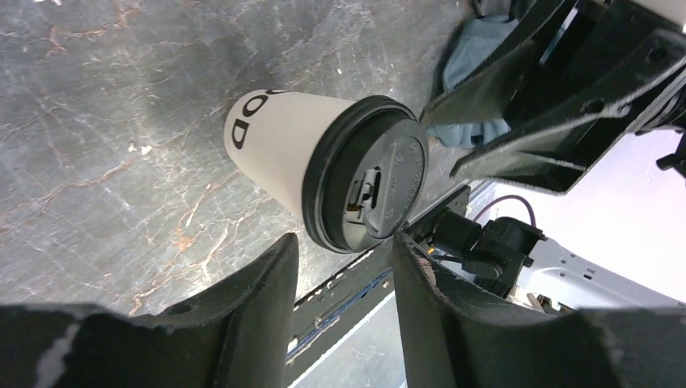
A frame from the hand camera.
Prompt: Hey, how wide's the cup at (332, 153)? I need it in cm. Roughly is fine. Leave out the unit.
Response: 8

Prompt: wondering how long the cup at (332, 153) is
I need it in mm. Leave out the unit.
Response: 115

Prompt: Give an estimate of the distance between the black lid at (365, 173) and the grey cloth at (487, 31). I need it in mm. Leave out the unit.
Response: 337

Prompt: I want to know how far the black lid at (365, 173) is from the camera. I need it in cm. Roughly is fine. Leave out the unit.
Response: 16

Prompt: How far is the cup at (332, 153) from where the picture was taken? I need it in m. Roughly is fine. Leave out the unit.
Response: 0.16

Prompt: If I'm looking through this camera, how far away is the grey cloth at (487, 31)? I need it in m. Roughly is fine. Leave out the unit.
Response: 0.40

